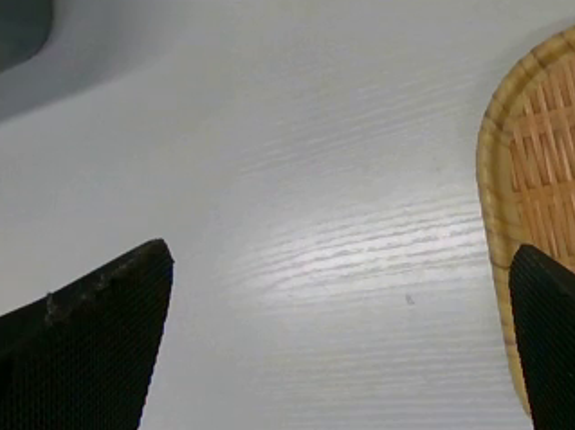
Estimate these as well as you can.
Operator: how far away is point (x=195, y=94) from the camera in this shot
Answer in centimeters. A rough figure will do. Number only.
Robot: 42
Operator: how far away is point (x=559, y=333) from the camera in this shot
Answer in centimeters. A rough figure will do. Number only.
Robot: 11
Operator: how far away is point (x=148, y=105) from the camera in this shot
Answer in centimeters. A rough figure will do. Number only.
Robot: 43
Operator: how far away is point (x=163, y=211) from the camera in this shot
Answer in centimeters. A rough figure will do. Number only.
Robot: 43
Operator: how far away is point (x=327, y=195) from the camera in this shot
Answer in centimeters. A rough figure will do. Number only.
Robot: 37
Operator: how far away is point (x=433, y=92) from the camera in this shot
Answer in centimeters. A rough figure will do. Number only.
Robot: 34
